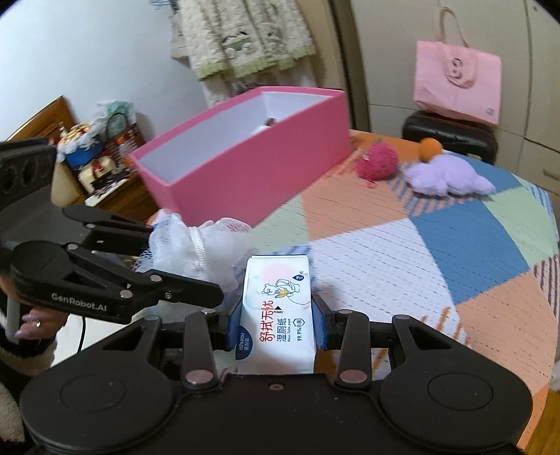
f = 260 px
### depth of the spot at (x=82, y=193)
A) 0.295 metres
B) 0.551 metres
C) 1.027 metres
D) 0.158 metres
C

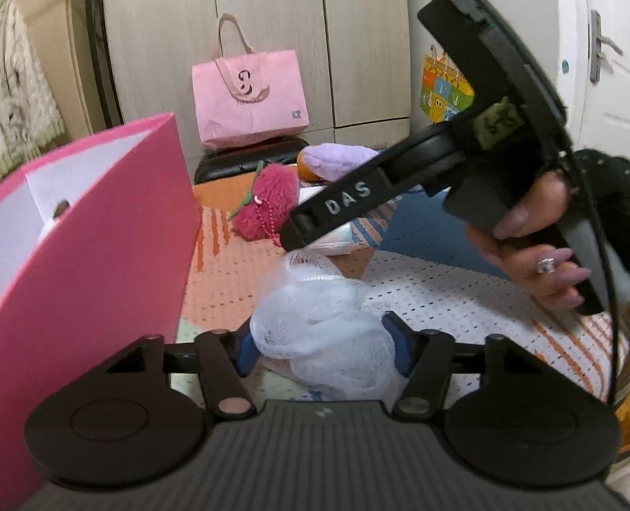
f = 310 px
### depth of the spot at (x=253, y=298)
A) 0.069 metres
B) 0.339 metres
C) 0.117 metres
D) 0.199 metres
D

